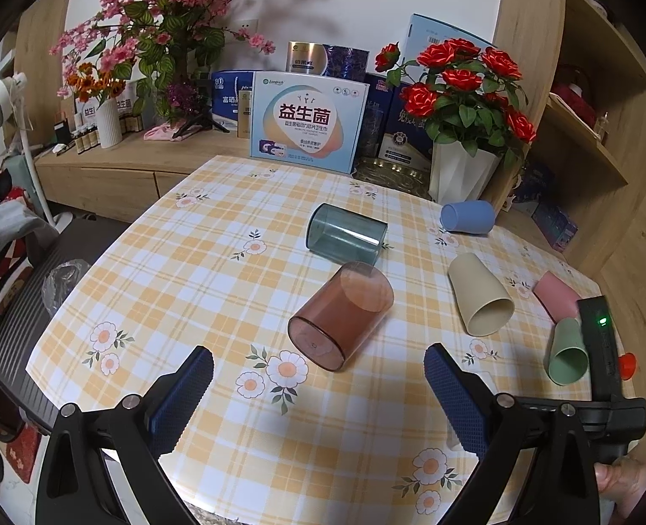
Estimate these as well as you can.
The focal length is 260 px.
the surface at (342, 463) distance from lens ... 18 cm
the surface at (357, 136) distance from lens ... 57 cm
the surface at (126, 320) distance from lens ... 23 cm
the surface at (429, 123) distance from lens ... 44 cm
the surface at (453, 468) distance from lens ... 17 cm
